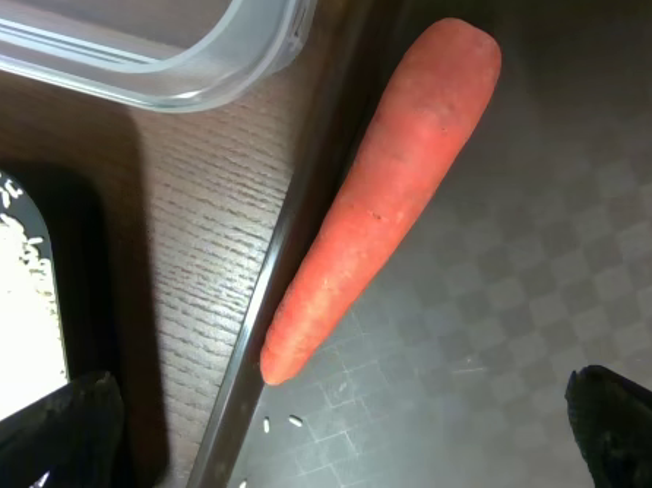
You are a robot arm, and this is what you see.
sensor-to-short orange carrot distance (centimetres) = 13.5
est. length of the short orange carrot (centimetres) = 13.7
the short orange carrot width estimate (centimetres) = 2.5
